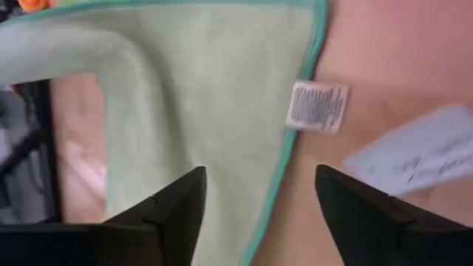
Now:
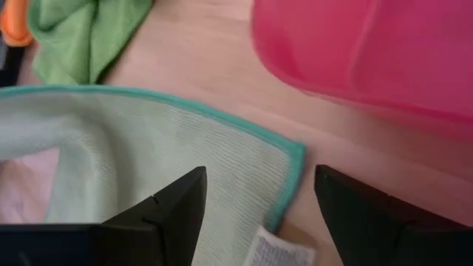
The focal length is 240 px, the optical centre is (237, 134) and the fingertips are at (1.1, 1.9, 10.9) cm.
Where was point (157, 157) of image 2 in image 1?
[189, 61]
